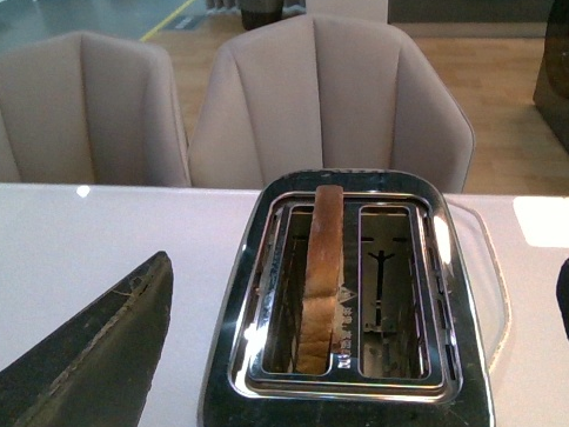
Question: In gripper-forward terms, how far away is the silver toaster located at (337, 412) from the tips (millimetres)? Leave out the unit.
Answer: 60

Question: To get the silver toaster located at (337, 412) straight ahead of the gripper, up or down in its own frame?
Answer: down

